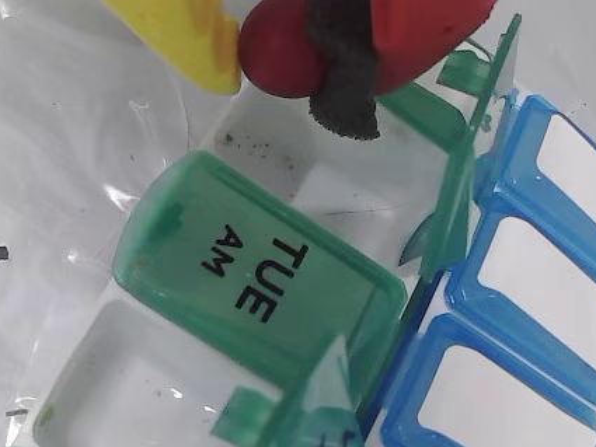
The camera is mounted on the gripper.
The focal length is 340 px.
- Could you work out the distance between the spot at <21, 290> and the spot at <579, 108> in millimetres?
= 219
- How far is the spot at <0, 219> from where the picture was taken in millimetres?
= 127
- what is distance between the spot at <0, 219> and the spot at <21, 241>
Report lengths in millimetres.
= 11
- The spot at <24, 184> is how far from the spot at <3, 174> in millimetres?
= 9
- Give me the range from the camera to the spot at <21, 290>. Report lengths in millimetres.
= 124
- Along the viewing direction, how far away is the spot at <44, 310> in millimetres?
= 124
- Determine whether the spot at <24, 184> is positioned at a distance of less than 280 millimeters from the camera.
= yes
